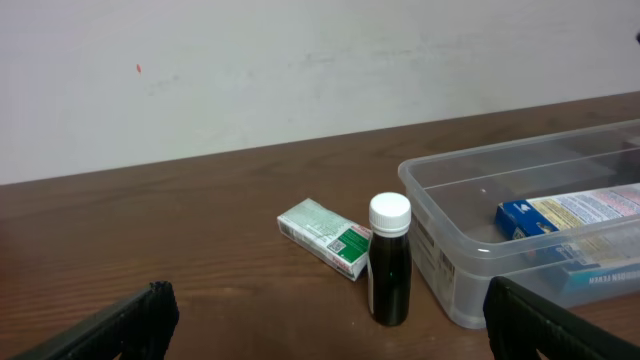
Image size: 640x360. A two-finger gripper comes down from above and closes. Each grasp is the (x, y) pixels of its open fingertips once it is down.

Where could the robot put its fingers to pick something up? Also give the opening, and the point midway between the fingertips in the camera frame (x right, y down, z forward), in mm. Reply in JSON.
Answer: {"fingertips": [[356, 237], [425, 239]], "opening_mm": 51, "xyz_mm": [50, 43, 243]}

